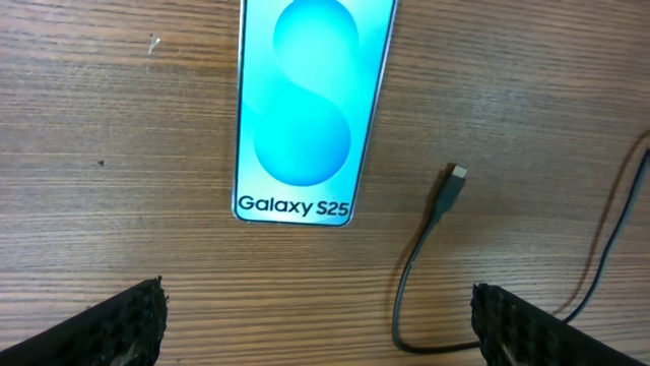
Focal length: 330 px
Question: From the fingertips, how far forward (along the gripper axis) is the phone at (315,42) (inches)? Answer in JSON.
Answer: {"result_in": 3.9}

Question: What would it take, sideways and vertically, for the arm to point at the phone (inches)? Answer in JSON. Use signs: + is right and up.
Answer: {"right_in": -0.2, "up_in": 2.5}

